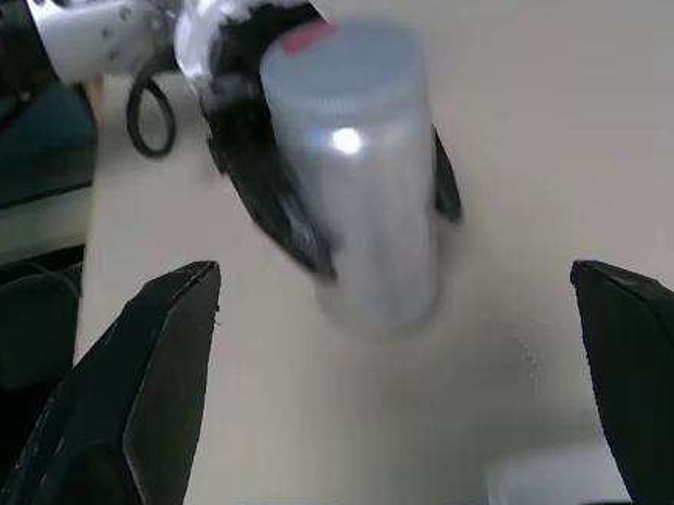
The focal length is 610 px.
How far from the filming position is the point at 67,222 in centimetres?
111.2

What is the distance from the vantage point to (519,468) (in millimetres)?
234

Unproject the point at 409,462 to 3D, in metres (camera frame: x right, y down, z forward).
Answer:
(0.029, 0.084, 0.243)

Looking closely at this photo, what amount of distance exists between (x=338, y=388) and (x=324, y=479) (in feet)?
0.138

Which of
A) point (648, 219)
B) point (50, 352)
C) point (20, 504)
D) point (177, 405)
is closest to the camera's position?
point (20, 504)

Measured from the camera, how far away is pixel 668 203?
1.049ft

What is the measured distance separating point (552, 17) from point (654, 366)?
456mm

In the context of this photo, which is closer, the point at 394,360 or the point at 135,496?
the point at 135,496

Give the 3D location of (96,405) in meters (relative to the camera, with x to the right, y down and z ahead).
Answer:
(-0.032, 0.020, 0.082)

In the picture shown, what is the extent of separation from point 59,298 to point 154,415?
3.641ft

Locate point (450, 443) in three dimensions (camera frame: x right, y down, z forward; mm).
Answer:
(46, 78, 246)

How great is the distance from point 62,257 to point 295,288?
97.9cm

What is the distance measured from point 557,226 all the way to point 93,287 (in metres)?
0.255

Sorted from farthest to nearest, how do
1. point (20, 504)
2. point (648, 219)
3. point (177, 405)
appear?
point (648, 219) > point (177, 405) > point (20, 504)

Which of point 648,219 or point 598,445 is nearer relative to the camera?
point 598,445

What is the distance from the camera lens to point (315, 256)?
0.728ft

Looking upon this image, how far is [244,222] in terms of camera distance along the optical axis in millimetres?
362

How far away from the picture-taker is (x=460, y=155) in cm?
37.4

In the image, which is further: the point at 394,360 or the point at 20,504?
the point at 394,360

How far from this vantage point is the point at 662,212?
0.316 meters

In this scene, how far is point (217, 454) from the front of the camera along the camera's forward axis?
0.846ft

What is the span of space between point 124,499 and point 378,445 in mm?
182

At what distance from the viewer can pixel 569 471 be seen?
0.226m
